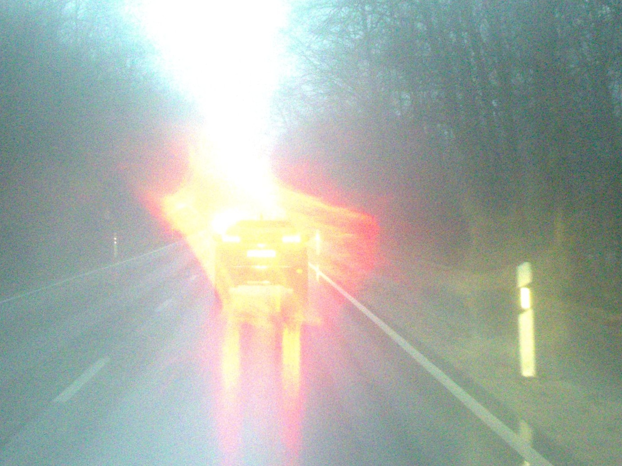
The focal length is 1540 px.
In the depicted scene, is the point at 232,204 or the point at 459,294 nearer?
the point at 459,294

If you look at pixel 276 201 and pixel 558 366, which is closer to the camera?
pixel 558 366

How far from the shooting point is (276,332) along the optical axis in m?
27.7

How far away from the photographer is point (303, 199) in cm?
2765

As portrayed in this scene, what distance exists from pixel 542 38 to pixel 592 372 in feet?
85.1

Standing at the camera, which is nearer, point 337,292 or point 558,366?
point 558,366

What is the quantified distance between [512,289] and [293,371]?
13329 millimetres

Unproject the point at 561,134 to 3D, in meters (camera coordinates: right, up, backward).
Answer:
(6.39, 2.51, -39.36)

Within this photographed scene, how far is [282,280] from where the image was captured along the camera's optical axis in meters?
27.7

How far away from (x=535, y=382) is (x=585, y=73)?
26.4 metres

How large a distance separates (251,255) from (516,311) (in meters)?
13.5

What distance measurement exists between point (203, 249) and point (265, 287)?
1.32 m

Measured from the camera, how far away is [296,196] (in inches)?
1092

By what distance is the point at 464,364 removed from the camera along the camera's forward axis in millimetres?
16475

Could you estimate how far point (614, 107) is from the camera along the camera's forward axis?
3775 centimetres

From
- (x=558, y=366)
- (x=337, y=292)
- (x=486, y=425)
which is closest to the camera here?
(x=486, y=425)

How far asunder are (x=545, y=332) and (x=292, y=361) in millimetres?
13504

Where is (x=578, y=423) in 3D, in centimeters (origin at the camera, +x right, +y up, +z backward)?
(206, -145, -1188)

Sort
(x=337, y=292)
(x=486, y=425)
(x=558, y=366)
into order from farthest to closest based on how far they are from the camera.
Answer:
1. (x=337, y=292)
2. (x=558, y=366)
3. (x=486, y=425)

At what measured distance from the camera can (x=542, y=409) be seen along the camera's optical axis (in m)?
12.7

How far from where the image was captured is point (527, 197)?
14.5 metres

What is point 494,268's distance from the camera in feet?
47.8

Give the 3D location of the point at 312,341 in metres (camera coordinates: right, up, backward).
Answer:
(0.02, -1.94, -27.67)
